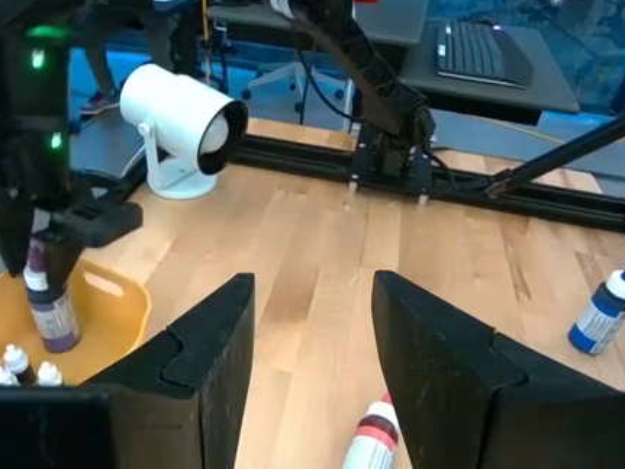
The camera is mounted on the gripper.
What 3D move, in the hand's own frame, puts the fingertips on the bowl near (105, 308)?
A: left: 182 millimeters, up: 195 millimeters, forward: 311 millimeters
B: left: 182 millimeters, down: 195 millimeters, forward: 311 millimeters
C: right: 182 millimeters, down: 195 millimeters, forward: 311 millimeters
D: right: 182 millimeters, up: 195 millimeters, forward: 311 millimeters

B

